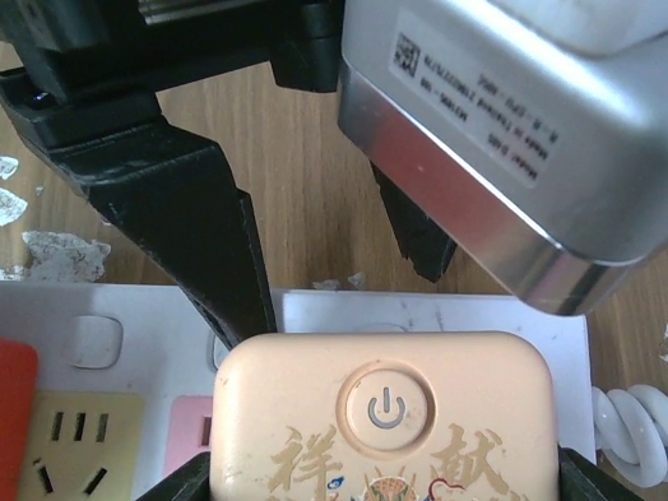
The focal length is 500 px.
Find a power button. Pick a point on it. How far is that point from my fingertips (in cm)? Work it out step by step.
Where the fingertips would meet: at (386, 479), depth: about 9.6 cm
Power button: at (386, 407), depth: about 7.8 cm
Ahead = object depth - fingertip depth = 7.8 - 9.6 = -1.8 cm
Right of the fingertips: about 0.0 cm
Down from the fingertips: about -1.7 cm
Straight-line distance = sqrt(ahead^2 + right^2 + down^2) = sqrt((-1.8)^2 + 0.0^2 + (-1.7)^2) = 2.5 cm
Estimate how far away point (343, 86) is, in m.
0.076
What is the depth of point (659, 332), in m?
0.177
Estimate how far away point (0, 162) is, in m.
0.190
